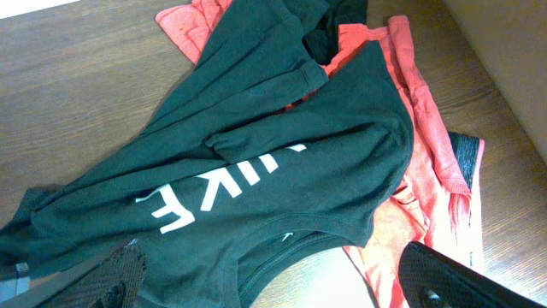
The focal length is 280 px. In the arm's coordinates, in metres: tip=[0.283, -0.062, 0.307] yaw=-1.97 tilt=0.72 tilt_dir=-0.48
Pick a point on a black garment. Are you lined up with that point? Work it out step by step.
Black garment: at (289, 208)
Where the gripper would land if lowered straight down: (256, 241)
Error right in the picture ≈ 0.045 m
Error up in the picture ≈ 0.044 m
Picture right, in the arm's axes = (cos(yaw), sin(yaw)) = (cos(-1.97), sin(-1.97)) = (-0.389, -0.921)
Picture up, in the arm's axes = (-sin(yaw), cos(yaw)) = (0.921, -0.389)
Move = error right × picture right + error up × picture up = 0.045 × (-0.389, -0.921) + 0.044 × (0.921, -0.389) = (0.023, -0.059) m
Goal = tip + move = (0.283, -0.062) + (0.023, -0.059) = (0.306, -0.121) m
Distance to move = √(0.023² + (-0.059)²) = 0.063 m
Lined up (within 0.02 m)? 0.063 ≥ 0.02, so no
